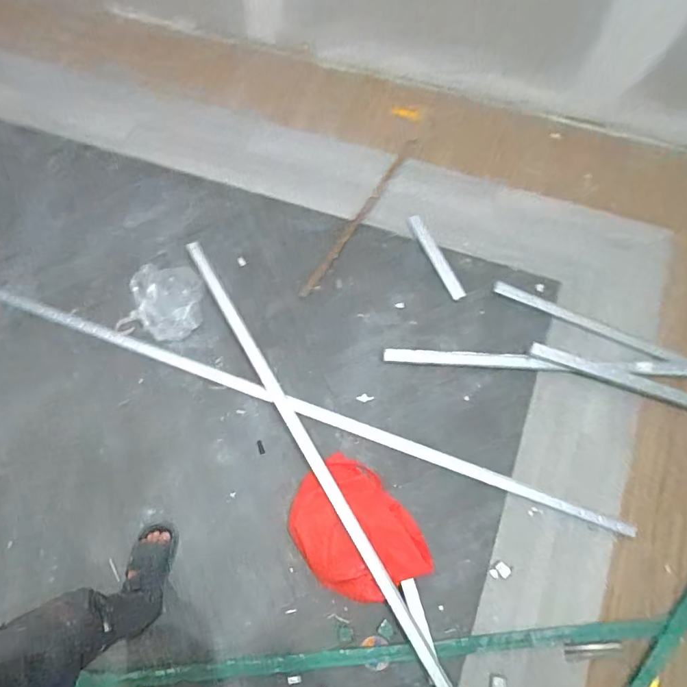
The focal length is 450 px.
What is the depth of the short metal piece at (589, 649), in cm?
121.1
